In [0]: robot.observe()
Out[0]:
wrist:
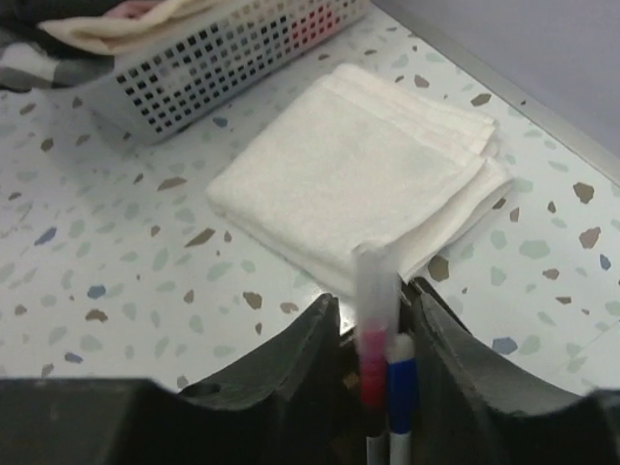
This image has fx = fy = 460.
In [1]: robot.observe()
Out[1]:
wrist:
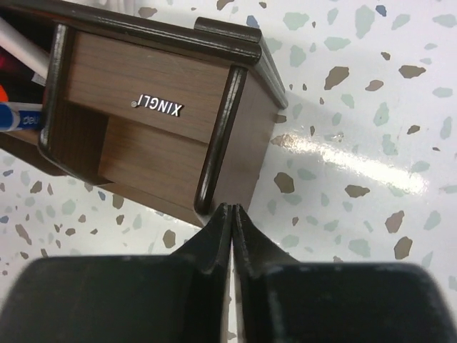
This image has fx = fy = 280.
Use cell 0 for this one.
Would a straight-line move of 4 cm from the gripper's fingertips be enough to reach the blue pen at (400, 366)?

yes

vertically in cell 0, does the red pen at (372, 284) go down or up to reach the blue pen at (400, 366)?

down

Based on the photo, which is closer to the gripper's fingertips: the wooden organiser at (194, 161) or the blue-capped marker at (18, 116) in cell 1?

wooden organiser

